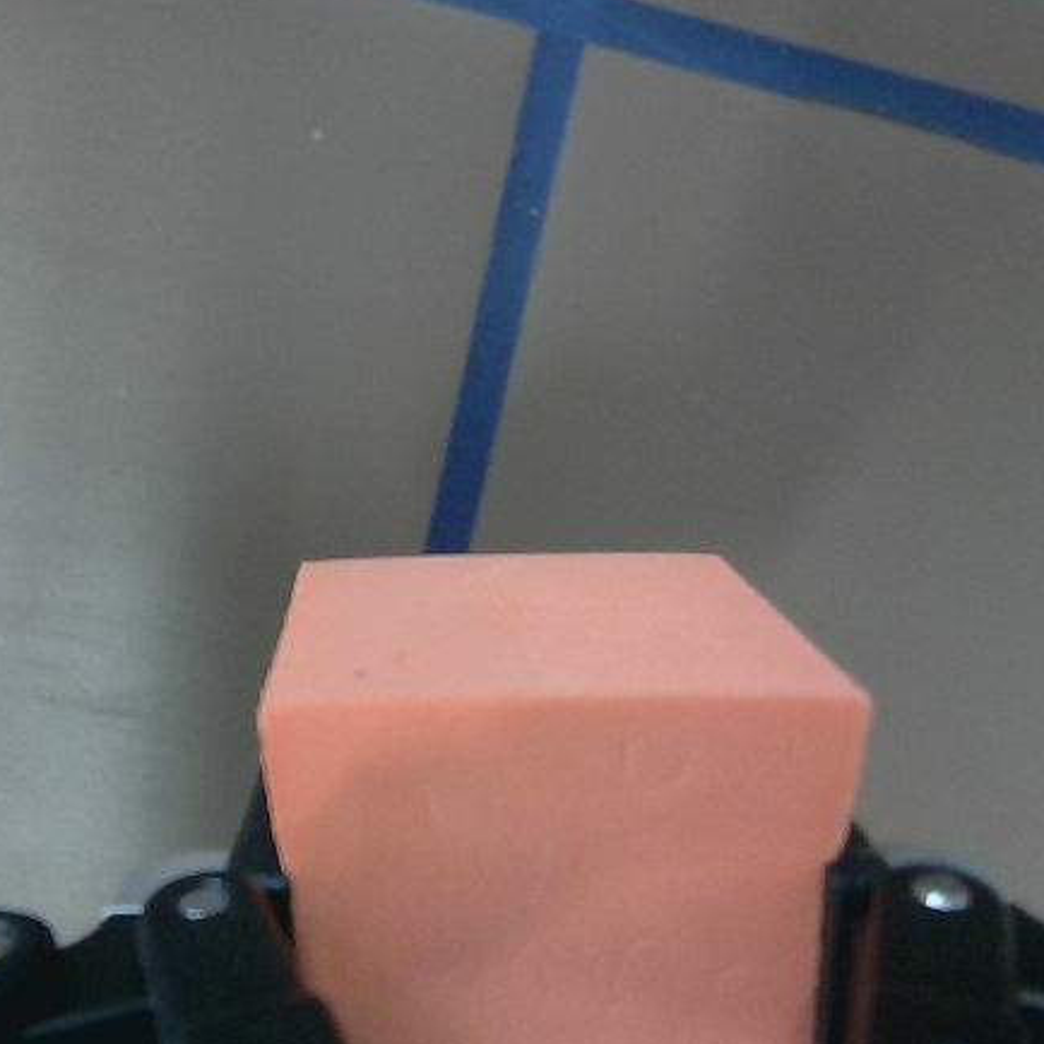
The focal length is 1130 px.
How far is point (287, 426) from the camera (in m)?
0.239
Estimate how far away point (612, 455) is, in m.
0.242
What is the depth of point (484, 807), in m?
0.119
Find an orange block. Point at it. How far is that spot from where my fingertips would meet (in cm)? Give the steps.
Where the fingertips would meet: pixel (531, 789), depth: about 15.9 cm
Orange block: pixel (561, 778), depth: about 11.8 cm
Forward = object depth - fingertip depth = 11.8 - 15.9 = -4.1 cm
Right of the fingertips: about 0.0 cm
Down from the fingertips: about -1.1 cm
Total distance = sqrt(forward^2 + right^2 + down^2) = sqrt((-4.1)^2 + 0.0^2 + (-1.1)^2) = 4.2 cm
